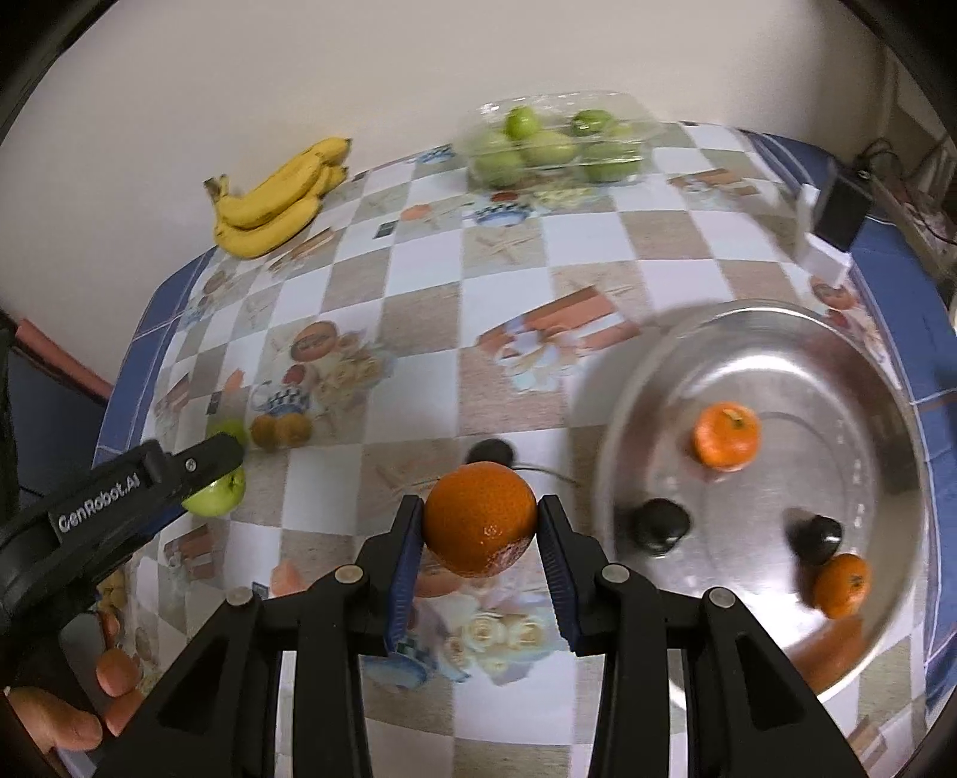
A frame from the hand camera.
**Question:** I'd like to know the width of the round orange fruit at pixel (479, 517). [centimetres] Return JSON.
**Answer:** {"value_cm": 3.6}

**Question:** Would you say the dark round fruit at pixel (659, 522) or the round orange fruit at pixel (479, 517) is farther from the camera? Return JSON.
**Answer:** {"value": "dark round fruit"}

